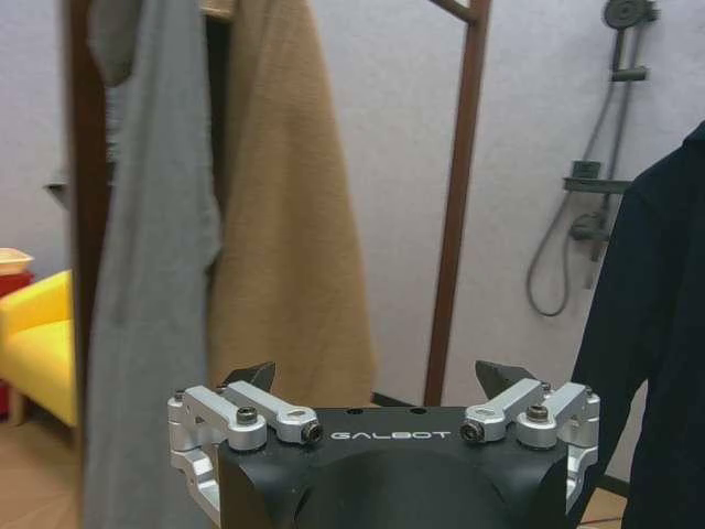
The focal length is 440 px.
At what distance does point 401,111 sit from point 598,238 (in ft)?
2.974

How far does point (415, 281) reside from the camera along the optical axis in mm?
1876

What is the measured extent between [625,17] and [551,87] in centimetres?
30.2

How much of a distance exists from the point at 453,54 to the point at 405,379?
53.78 inches

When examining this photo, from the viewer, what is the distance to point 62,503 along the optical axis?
1246mm

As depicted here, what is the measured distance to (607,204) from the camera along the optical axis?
1481 mm

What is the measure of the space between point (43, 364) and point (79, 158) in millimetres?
1514

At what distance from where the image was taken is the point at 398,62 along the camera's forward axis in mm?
1792

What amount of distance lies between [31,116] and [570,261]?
2.110 meters

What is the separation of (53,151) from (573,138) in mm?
1983

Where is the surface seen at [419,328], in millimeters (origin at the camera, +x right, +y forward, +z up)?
(284, 1898, -250)

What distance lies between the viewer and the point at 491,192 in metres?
1.691

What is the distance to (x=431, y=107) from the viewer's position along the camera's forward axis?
175.4 cm

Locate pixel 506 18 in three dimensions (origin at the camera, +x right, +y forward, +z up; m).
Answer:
(0.561, 1.589, 0.932)

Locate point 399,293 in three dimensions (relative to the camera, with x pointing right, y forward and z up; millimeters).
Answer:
(200, 1918, -98)

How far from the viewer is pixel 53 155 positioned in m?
1.715

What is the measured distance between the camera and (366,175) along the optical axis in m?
1.919

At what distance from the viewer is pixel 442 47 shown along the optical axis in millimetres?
1705
